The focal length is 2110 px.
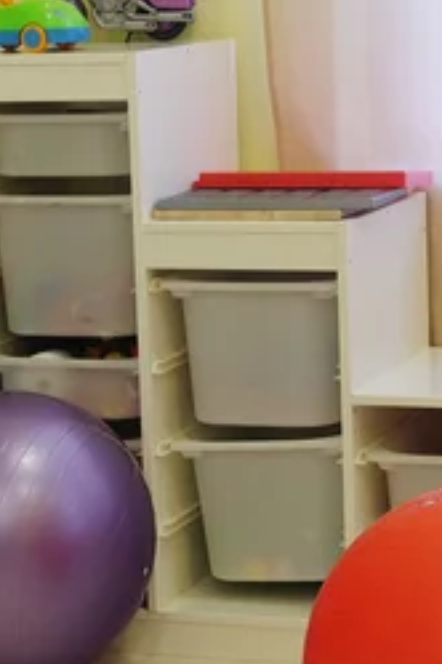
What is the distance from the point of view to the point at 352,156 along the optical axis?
3674 millimetres

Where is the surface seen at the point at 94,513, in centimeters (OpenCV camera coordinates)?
(-19, 27, 318)

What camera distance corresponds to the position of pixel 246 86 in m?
3.81

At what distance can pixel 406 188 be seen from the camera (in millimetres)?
3550

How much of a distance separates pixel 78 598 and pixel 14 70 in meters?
0.90

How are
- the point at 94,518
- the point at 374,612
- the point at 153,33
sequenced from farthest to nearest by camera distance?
the point at 153,33 > the point at 94,518 > the point at 374,612

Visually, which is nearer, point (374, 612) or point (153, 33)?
point (374, 612)

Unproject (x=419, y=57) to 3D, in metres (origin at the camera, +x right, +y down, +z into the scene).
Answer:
(0.34, -0.47, 3.60)

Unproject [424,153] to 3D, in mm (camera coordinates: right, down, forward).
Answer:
(354, -310, 3649)

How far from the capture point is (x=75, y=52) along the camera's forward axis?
3.48 m

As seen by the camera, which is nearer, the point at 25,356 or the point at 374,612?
the point at 374,612

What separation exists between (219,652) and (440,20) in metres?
1.12

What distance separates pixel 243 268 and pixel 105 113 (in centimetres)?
38

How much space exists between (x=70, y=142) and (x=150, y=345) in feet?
1.22

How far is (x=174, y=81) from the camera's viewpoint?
11.6 feet

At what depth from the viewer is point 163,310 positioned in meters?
3.55

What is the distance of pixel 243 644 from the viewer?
3.44 m

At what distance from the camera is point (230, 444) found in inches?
139

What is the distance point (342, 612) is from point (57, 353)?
1.29 meters

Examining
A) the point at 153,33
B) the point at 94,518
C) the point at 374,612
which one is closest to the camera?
the point at 374,612

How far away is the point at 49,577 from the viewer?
10.2 ft

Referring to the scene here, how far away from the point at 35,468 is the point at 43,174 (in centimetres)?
62

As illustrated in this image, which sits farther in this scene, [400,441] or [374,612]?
[400,441]
